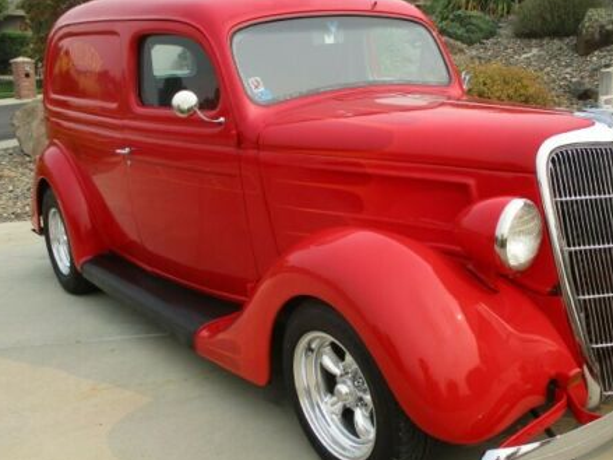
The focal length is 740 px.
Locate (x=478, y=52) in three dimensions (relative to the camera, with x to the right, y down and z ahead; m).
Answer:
(2.47, -2.54, 10.61)

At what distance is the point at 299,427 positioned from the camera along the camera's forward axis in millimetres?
3116

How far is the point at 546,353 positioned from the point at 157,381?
6.58 feet

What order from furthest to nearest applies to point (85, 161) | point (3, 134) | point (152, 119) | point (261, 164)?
point (3, 134) > point (85, 161) > point (152, 119) > point (261, 164)

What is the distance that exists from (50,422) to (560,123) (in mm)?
2472

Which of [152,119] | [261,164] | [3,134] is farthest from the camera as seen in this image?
[3,134]

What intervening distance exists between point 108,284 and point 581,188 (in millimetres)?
2716

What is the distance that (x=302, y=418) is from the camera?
2.86 m

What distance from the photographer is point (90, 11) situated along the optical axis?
4554mm

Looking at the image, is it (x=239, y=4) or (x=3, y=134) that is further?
(x=3, y=134)

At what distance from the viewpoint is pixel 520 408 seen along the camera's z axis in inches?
90.9

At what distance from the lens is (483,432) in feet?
7.37

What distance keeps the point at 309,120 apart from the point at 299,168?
0.70 feet

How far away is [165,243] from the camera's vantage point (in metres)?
4.05

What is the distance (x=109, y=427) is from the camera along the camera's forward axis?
3239 mm

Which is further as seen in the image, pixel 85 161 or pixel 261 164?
pixel 85 161

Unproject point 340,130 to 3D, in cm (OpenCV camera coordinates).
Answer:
(13, -39, 295)

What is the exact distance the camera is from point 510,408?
89.6 inches

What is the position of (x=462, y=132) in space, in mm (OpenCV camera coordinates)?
(562, -351, 2651)

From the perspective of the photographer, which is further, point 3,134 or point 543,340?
point 3,134

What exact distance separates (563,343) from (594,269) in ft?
0.91

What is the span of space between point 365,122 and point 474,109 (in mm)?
449

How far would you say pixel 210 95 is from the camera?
3.52 m
